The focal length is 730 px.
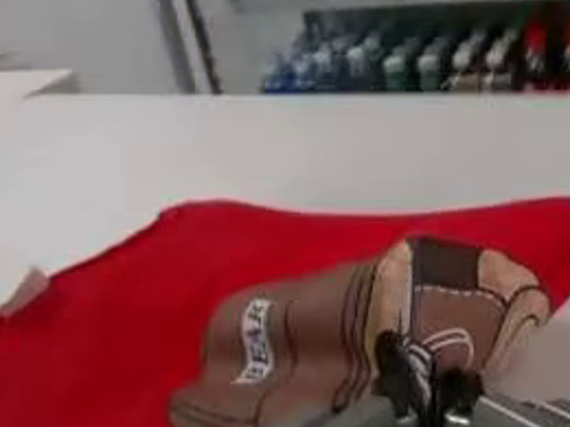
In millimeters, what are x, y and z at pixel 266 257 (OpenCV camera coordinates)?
(-8, 24, 407)

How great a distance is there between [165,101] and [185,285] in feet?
1.154

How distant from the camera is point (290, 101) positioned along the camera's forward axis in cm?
65.2

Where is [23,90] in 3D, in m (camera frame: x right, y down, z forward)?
(-0.275, -0.130, 0.883)

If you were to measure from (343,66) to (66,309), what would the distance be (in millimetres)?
1185

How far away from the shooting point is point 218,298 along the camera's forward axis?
15.08 inches

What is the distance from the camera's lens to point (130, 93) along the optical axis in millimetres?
2666

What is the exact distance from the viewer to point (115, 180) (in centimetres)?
57.7

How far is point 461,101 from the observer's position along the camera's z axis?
0.565 m

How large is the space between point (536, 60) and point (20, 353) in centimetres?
114.5

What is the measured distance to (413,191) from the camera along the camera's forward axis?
0.453 meters

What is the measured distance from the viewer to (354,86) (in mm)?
1539

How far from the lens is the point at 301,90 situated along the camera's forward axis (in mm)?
1593

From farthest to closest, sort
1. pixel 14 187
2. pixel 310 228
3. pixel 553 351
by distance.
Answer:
pixel 14 187
pixel 310 228
pixel 553 351

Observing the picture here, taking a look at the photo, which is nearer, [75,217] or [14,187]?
[75,217]

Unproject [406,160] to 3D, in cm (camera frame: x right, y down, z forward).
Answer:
(8.3, -3.6, 49.4)

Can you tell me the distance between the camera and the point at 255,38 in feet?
5.862

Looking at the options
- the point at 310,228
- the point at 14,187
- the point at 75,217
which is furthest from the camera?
the point at 14,187

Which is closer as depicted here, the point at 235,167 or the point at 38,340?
the point at 38,340

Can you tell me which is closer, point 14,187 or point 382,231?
point 382,231

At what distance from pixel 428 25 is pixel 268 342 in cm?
146.0

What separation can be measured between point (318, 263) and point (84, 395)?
12.7 centimetres

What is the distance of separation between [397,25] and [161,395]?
57.01 inches
